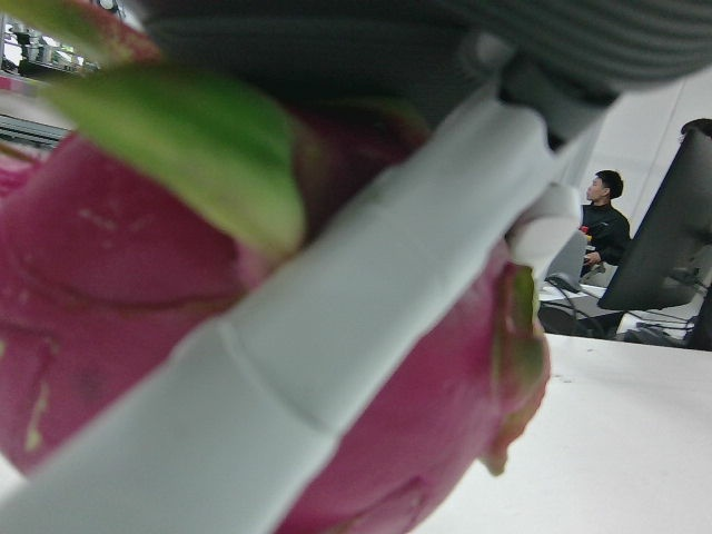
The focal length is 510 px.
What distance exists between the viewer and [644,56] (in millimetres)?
64

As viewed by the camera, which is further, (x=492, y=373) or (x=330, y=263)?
(x=492, y=373)

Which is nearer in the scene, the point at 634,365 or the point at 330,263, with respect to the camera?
the point at 330,263

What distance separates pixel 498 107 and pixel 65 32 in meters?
0.078

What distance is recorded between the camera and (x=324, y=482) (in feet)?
0.290

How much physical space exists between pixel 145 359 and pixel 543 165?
0.222ft

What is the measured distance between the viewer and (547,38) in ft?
0.212

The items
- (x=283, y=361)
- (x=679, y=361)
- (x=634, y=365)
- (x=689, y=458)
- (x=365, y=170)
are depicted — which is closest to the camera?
(x=283, y=361)

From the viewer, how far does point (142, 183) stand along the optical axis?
85 mm

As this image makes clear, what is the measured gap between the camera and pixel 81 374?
0.266 feet

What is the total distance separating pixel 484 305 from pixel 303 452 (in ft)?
0.166

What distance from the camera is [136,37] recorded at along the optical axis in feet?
0.311

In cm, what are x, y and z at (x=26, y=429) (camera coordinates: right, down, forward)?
(-5.4, 2.7, 8.3)

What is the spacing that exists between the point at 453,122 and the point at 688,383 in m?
0.734

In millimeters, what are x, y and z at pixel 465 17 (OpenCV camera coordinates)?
(14, -33, 69)

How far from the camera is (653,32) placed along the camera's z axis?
6.2 cm

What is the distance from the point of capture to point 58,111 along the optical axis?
7.0 cm

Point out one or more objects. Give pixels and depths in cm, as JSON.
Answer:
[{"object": "fruit", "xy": [111, 289], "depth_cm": 8.2}]
